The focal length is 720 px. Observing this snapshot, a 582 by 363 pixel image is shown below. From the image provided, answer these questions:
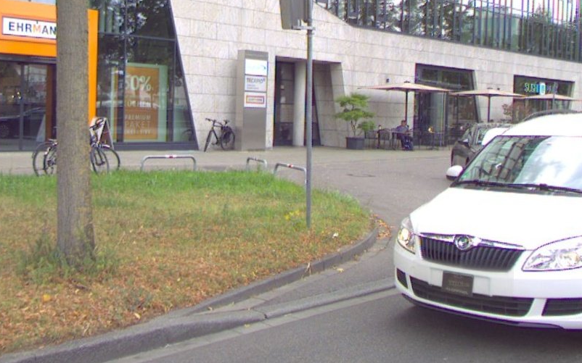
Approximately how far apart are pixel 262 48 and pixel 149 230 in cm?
1786

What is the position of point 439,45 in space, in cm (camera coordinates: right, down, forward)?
(690, -624, 3494)

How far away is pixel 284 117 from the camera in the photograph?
30010mm

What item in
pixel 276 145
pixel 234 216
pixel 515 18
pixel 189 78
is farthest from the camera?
pixel 515 18

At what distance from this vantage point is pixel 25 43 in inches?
730

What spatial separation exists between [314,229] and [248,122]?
16.5m

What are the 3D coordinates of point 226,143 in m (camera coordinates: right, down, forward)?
(-2.29, -1.30, 25.11)

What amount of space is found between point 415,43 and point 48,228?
29076 mm

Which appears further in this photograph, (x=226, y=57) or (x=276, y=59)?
(x=276, y=59)

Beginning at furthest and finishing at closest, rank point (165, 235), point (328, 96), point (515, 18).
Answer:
point (515, 18), point (328, 96), point (165, 235)

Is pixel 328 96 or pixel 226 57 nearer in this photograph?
pixel 226 57

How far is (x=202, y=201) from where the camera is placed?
10.9 metres

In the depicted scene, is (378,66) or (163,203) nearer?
(163,203)

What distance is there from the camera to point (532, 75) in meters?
42.9

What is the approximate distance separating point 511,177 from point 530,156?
1071 millimetres

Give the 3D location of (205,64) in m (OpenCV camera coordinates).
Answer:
(-2.90, -3.83, 24.07)

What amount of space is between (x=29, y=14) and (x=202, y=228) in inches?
515

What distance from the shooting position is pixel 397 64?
3248 cm

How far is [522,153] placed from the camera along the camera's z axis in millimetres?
7288

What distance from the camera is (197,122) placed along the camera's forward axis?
2401cm

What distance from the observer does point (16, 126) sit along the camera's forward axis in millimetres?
30630

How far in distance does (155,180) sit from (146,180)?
182 mm

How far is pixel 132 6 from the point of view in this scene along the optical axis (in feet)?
125
